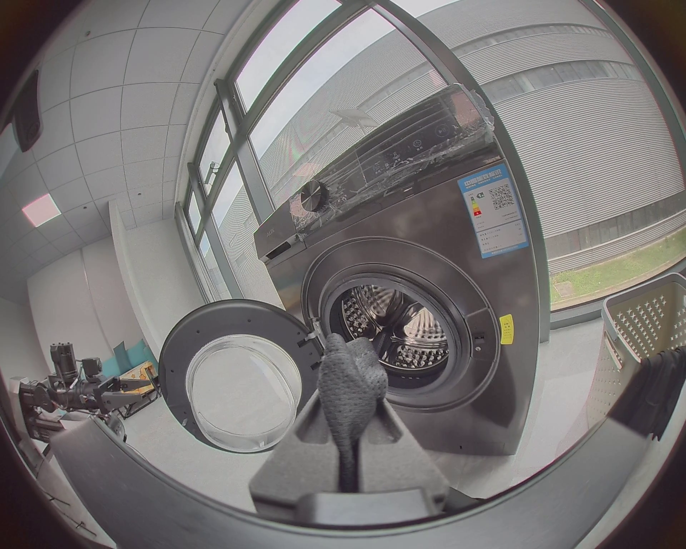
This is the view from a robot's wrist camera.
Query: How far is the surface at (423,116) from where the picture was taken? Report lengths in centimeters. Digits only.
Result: 19.1
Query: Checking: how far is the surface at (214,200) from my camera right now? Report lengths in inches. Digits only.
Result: 82.5
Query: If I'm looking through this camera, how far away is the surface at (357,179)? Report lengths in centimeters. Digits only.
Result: 27.6
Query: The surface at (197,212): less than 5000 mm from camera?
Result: Yes
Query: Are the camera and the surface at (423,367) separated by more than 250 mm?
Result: Yes
